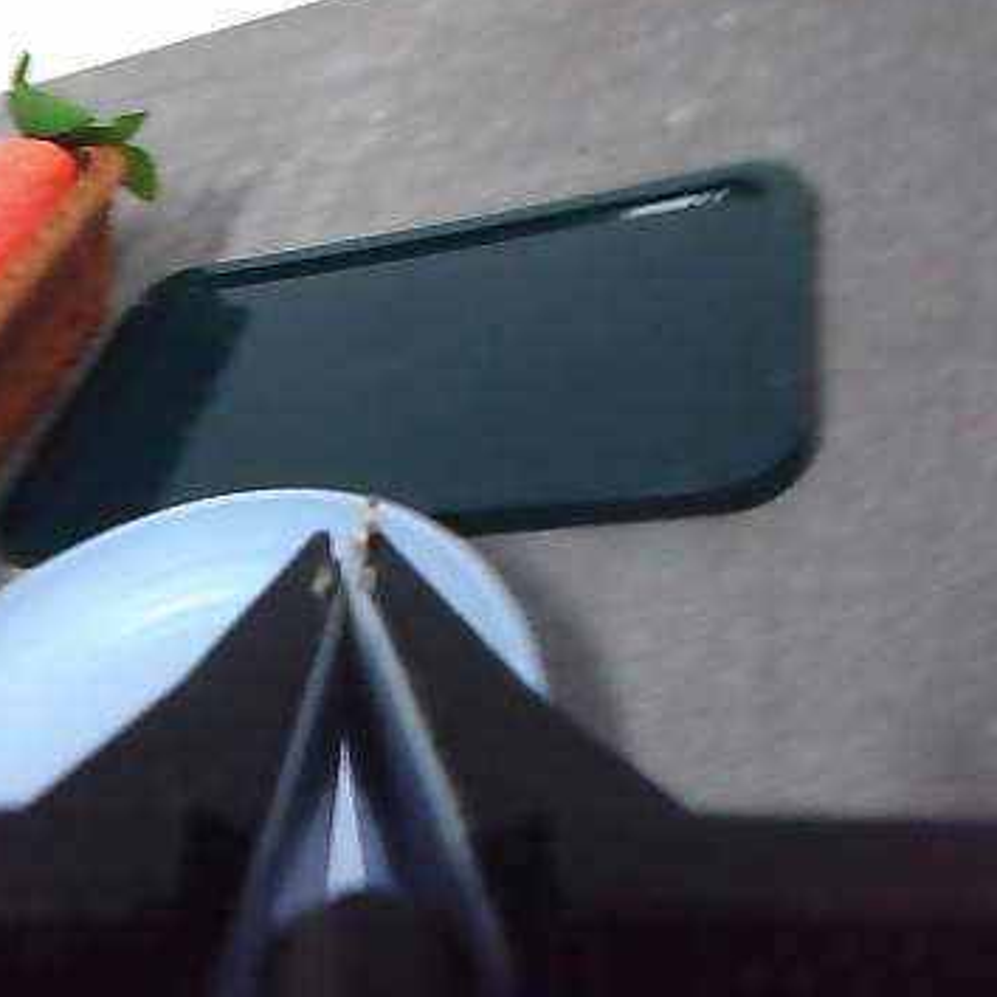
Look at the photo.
Input: Left or right of the claw is the blue plate at <85, 677>?
Output: left
Input: How far to go forward till I'm level with the blue plate at <85, 677> (cm)? Just the number.
Output: 19.2
Input: What is the vertical displacement of the blue plate at <85, 677> from the gripper axis in the tool frame (cm)? Just the number. Count down as positive.
Output: 15.1
